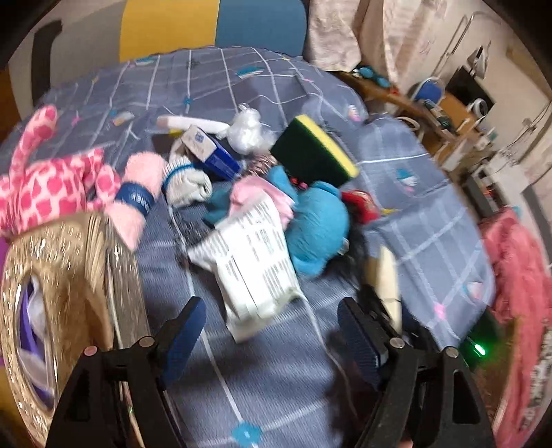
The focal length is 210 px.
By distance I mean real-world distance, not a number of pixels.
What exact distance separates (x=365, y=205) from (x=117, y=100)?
558 millimetres

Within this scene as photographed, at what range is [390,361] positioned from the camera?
0.212ft

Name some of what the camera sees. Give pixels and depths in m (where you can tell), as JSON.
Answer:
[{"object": "blue plush", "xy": [317, 224], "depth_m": 0.181}, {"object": "pink blanket", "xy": [518, 275]}, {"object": "blue band", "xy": [137, 196]}, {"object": "pink spotted plush", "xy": [45, 192]}, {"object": "gold tissue box", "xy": [58, 275]}, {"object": "white printed packet", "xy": [255, 269], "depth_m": 0.170}]

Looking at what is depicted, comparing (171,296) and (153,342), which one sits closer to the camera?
(153,342)

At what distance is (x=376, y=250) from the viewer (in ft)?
0.86

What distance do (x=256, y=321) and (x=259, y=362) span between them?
0.04 m

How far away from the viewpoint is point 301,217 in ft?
0.60

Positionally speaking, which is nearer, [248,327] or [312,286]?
[248,327]

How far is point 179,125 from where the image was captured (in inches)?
8.42

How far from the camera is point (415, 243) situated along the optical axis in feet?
0.96

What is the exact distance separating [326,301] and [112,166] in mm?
325

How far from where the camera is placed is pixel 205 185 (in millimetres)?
217

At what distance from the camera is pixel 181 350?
78 millimetres

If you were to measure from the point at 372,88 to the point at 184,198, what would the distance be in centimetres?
90.7

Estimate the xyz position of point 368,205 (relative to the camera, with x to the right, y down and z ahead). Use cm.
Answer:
(11.7, -4.3, 23.5)

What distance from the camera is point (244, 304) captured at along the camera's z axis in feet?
0.55

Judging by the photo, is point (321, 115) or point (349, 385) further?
point (321, 115)

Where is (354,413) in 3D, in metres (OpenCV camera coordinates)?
(0.088, 0.182, 0.156)
